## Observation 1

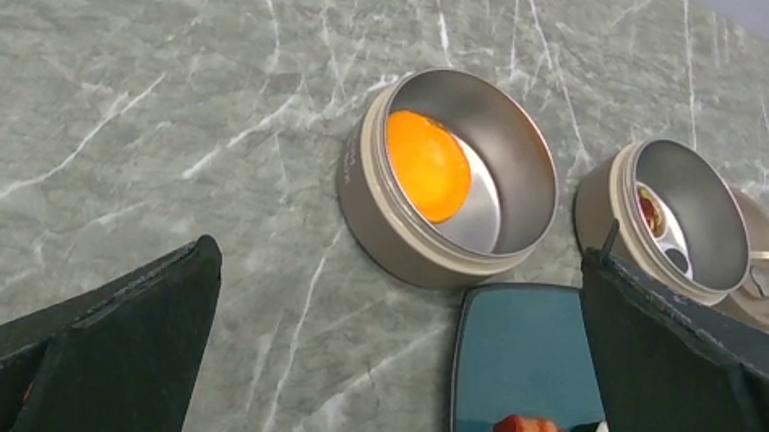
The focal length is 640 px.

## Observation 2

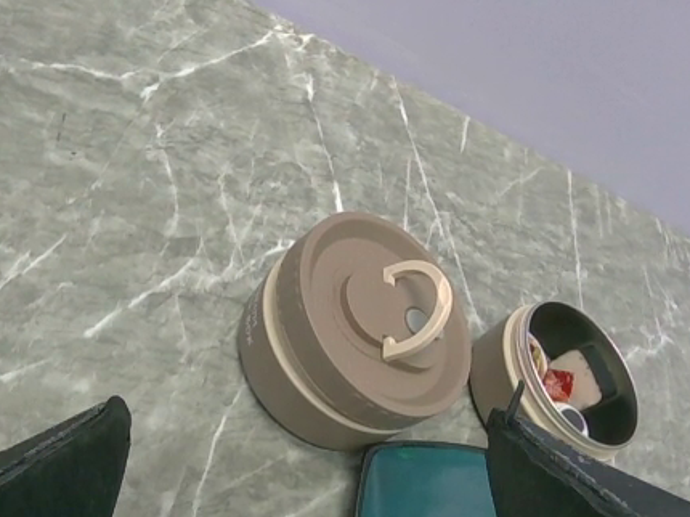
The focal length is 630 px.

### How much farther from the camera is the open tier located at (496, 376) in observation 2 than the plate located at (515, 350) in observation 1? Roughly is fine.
7 centimeters

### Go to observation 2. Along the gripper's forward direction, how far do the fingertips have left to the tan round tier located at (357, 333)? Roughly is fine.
12 centimeters

